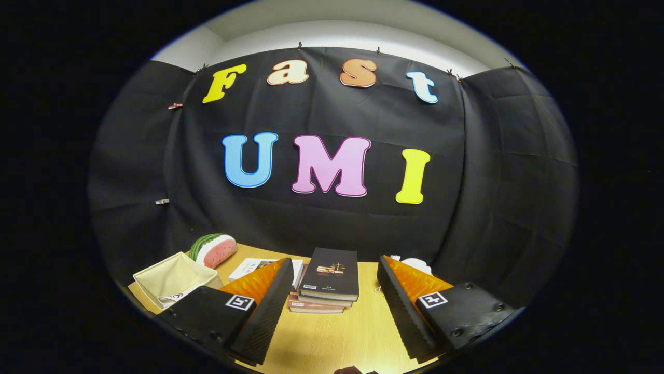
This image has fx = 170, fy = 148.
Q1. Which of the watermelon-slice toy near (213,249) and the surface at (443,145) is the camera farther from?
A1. The surface at (443,145)

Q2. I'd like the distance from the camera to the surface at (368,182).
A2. About 81.9 centimeters

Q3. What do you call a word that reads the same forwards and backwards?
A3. A word that reads the same in both directions is called a palindrome.

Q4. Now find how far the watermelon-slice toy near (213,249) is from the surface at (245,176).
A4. About 46.5 centimeters

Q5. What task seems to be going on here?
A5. Probably picking up or stacking books

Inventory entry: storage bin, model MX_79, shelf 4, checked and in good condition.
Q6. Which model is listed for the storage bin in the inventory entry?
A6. MX_79

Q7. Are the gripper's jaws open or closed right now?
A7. The gripper is open.

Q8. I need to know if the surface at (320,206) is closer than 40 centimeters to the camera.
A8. No

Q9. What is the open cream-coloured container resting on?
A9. The wooden table

